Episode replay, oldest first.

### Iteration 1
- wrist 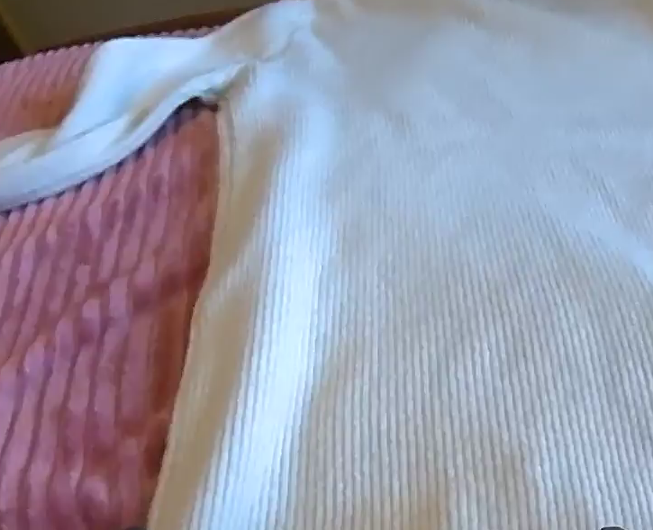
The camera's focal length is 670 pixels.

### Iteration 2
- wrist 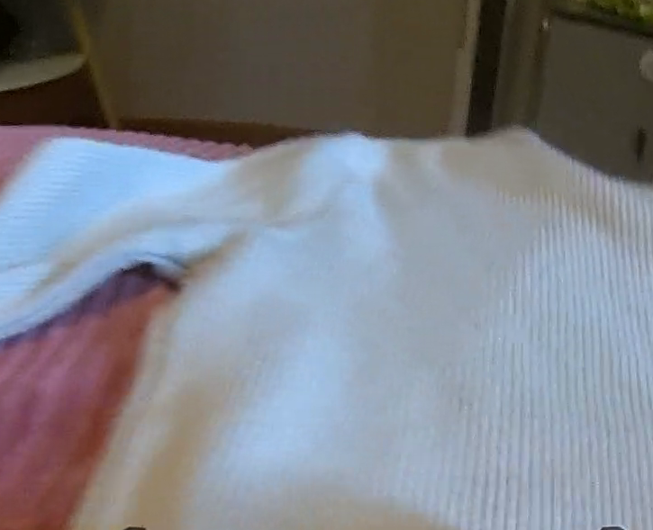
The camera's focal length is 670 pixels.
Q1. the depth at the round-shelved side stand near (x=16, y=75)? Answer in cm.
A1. 166.5 centimetres, roughly.

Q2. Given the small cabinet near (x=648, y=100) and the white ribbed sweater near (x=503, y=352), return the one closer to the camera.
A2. Looks like the white ribbed sweater.

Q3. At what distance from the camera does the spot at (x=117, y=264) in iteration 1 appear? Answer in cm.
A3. About 37.2 centimetres.

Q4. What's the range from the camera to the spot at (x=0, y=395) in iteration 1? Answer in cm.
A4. That's 31.0 centimetres.

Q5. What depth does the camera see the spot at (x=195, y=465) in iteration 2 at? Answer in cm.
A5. Somewhere near 19.7 centimetres.

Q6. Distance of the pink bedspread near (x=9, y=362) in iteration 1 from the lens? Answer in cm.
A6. 32.5 centimetres or so.

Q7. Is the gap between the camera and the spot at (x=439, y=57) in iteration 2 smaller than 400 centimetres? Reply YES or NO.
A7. YES

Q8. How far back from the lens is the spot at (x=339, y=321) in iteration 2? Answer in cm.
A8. Close to 26.8 centimetres.

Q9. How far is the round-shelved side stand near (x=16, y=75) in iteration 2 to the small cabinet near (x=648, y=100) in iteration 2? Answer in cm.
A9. Just about 154.0 centimetres.

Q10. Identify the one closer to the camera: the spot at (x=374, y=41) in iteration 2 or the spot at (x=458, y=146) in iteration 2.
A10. The spot at (x=458, y=146) in iteration 2 is in front.

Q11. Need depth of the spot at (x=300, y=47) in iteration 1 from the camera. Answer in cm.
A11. 51.9 centimetres from the camera.

